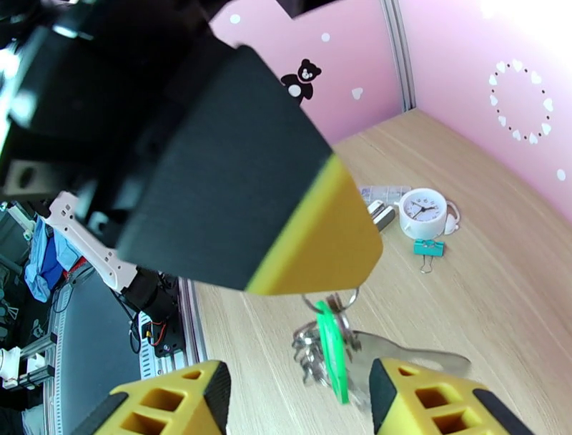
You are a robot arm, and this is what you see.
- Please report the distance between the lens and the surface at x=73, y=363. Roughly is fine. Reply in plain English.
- Approximately 20 inches.
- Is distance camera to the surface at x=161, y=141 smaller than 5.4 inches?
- yep
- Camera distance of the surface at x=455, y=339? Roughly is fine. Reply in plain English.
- 14 inches or so.
